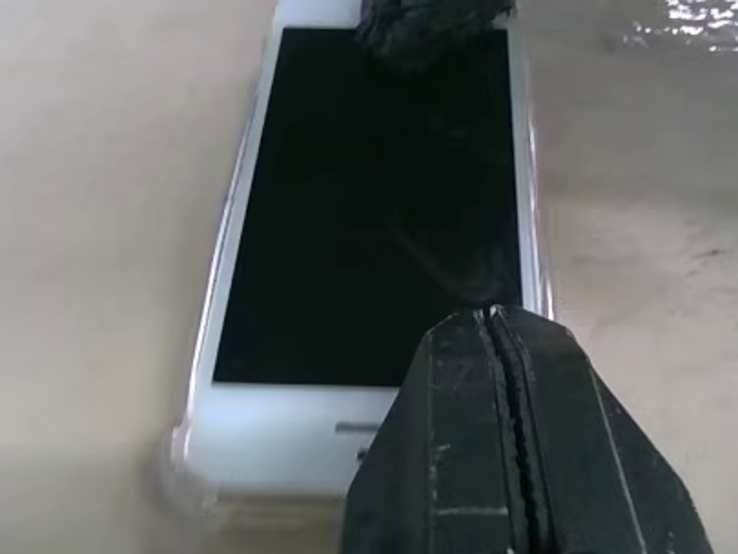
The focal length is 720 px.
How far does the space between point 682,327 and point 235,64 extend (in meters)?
0.119

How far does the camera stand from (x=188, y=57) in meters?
0.182

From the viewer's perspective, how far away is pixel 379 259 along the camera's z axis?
130mm

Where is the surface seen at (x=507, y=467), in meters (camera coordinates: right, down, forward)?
(0.012, 0.017, 0.062)

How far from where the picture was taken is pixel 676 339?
12.1cm

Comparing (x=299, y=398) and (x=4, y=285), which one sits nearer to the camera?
(x=299, y=398)

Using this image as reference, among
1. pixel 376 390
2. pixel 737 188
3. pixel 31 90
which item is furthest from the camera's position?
pixel 31 90

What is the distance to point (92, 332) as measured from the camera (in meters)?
0.133

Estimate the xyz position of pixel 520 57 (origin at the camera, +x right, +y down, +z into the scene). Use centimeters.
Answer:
(3.5, -5.0, 16.3)

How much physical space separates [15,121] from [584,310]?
0.135m

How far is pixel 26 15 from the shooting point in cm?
19.8

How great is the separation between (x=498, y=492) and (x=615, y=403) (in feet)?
0.055

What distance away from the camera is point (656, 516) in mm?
58

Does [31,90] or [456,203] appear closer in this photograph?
[456,203]

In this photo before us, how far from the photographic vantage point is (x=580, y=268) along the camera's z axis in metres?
0.132

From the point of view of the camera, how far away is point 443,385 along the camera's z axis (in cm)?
7.2

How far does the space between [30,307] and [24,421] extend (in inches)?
0.97
